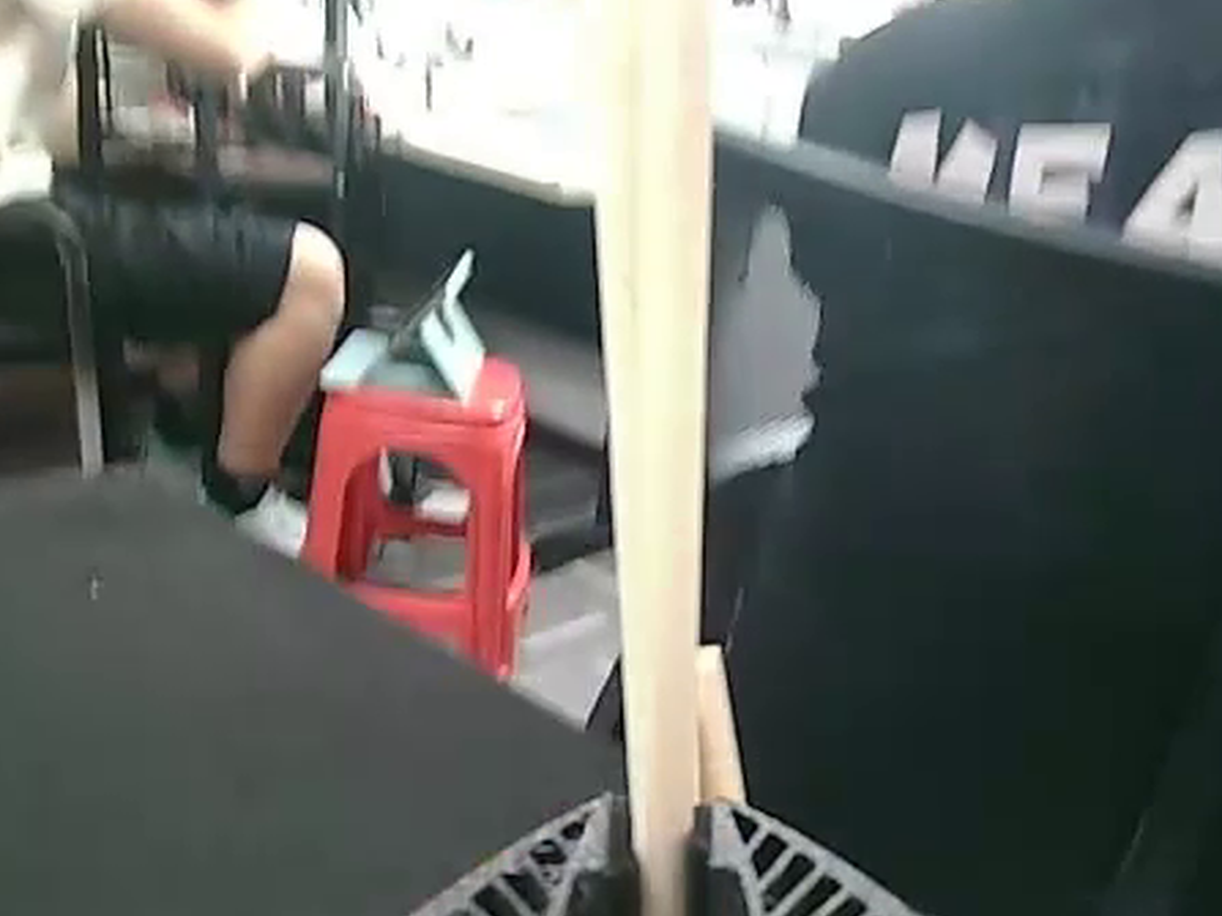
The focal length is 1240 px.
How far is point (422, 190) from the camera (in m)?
1.69
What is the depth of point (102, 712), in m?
0.42
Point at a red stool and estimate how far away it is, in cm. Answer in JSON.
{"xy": [471, 438], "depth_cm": 119.7}
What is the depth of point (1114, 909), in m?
0.69
